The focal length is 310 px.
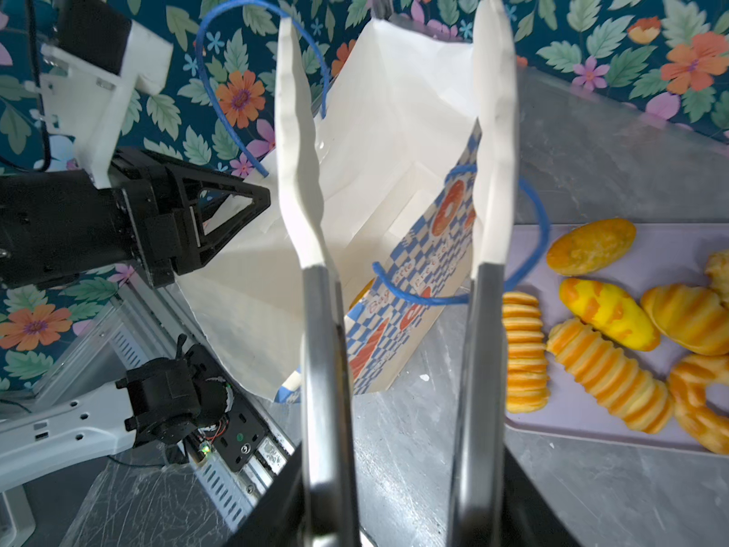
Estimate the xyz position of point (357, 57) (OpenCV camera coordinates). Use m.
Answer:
(-0.005, -0.184, 0.275)

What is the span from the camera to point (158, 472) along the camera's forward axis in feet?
1.696

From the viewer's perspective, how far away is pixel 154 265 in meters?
0.207

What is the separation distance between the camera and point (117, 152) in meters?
0.213

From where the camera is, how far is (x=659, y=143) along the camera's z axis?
0.422 metres

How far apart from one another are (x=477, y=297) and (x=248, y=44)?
67.8 cm

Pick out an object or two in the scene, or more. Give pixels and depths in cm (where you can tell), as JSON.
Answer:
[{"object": "lavender tray", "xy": [680, 237], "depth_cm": 38.0}, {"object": "blue cord handle", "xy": [543, 222]}, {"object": "fake bread", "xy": [689, 317], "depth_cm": 31.6}, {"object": "ribbed roll", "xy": [526, 350], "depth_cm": 37.3}]

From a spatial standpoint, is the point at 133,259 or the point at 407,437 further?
the point at 407,437

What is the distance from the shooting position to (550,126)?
485mm

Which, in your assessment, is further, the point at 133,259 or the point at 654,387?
the point at 654,387

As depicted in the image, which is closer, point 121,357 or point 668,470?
point 668,470

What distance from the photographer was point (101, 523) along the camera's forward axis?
52.1cm

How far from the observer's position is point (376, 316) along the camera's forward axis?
0.237m

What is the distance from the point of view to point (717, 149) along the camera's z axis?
0.399 meters

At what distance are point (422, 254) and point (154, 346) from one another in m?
0.560

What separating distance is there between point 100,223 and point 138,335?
503 millimetres

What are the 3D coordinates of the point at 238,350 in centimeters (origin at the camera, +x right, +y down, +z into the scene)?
(-9.1, 5.3, 24.1)

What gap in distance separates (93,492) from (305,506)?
67.7 cm
